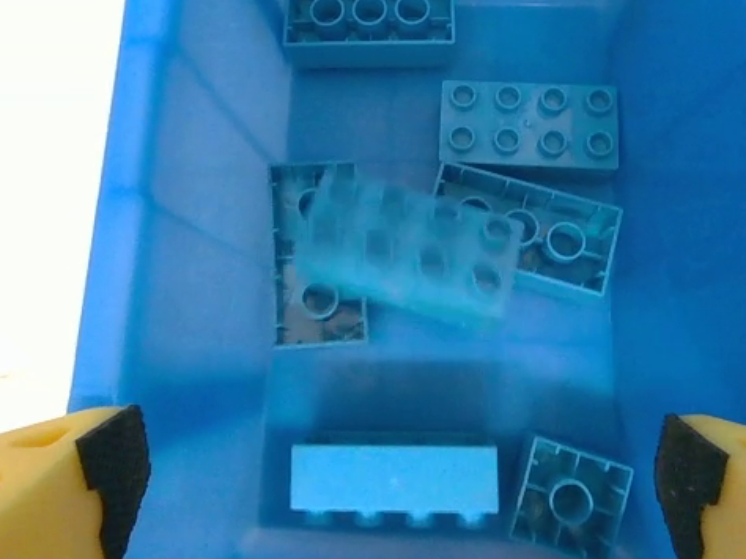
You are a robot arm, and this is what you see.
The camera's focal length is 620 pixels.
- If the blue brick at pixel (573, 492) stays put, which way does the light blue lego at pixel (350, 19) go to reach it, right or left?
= right
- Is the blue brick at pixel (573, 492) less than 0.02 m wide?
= No
